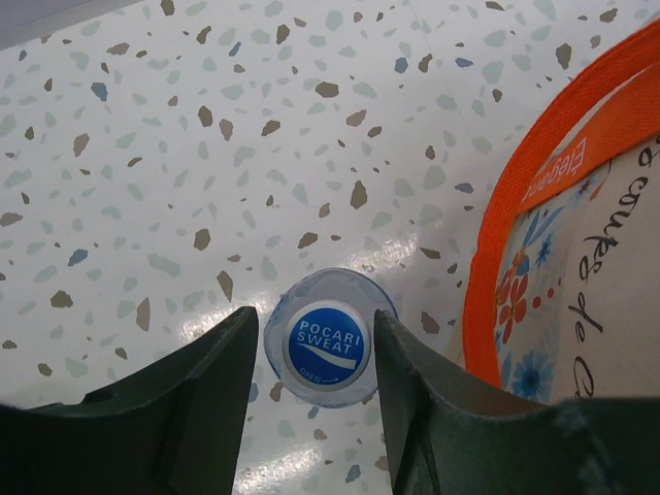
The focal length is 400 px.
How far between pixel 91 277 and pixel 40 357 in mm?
77

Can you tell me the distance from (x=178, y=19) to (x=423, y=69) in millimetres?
235

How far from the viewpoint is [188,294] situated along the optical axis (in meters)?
0.341

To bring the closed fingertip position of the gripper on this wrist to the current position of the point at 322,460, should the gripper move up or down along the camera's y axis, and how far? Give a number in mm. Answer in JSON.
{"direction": "down", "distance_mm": 144}

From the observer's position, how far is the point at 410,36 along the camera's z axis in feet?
1.210

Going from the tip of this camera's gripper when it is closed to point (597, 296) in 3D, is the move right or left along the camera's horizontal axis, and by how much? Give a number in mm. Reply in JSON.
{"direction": "right", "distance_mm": 108}

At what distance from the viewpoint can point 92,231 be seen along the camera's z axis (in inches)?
13.77

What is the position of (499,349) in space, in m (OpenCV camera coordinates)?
(0.097, 0.058, 0.238)

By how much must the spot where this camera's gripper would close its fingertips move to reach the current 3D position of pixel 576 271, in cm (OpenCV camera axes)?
(11.2, -1.5, 2.5)

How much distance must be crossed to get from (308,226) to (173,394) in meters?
0.277

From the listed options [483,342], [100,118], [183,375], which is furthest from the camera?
[100,118]

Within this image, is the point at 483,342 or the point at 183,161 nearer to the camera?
the point at 483,342

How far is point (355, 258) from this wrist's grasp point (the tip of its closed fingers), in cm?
19.6

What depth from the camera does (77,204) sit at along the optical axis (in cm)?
35.3

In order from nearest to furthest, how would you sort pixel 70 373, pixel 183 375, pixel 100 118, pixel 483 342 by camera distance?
pixel 183 375 < pixel 483 342 < pixel 70 373 < pixel 100 118

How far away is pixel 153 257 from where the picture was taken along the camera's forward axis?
1.134 feet

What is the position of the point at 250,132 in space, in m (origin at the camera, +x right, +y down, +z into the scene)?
(-0.078, -0.106, 0.359)

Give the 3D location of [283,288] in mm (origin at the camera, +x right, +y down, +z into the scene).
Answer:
(-45, 32, 340)

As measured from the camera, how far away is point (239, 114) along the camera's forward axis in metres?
0.362

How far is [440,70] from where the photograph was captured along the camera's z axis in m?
0.364

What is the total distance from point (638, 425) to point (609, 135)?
208 mm

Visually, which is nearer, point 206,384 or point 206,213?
point 206,384

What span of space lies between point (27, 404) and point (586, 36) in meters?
0.587

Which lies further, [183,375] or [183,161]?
[183,161]

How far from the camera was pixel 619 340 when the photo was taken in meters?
0.135

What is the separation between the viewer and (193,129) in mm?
361

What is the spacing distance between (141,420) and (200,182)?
0.321 metres
